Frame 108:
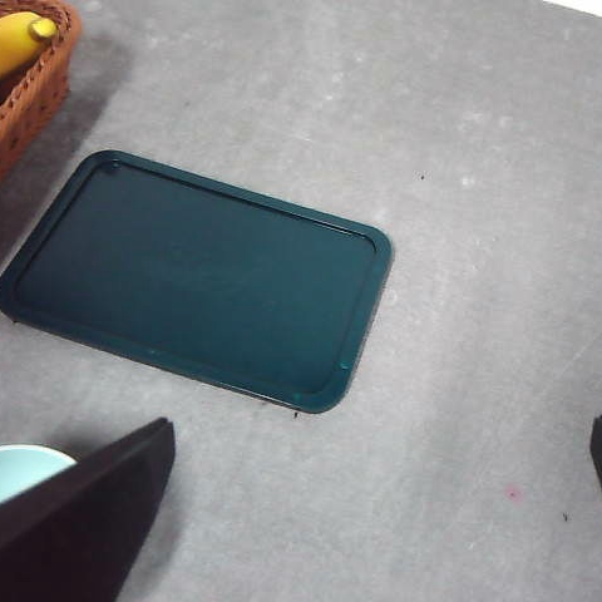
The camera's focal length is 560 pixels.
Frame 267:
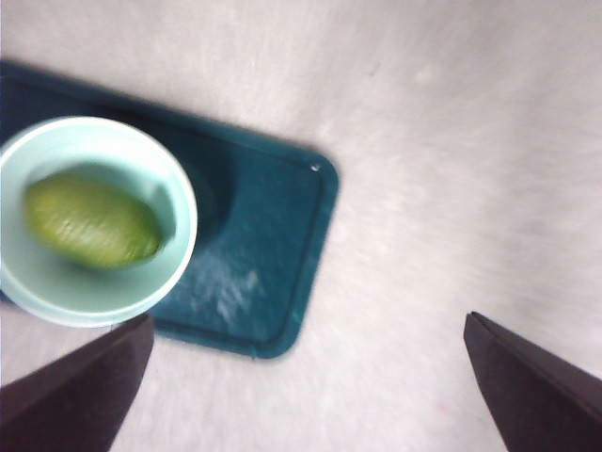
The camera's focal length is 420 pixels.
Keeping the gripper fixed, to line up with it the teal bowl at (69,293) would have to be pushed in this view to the right.
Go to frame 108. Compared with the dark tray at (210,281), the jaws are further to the right in the image.
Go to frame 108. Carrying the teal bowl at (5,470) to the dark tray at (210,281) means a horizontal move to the right in the frame.
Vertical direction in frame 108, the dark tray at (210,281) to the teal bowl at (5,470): down.
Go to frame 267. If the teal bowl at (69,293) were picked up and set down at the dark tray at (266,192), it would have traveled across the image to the right.
